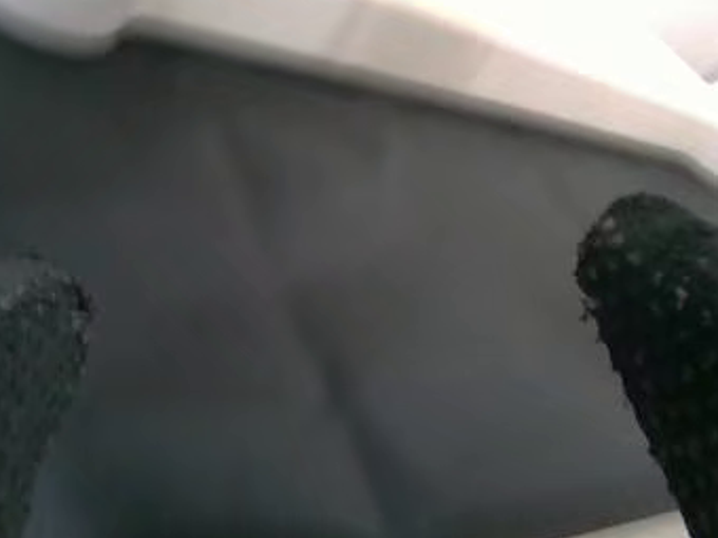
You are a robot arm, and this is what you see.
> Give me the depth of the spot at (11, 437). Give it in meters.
~0.08 meters
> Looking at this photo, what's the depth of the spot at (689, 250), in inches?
~3 inches
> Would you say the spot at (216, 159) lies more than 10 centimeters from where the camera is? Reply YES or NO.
YES
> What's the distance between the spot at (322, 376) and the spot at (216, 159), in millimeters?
~74 millimeters
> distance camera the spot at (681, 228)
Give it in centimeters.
~9 centimeters
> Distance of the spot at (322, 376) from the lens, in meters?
~0.23 meters
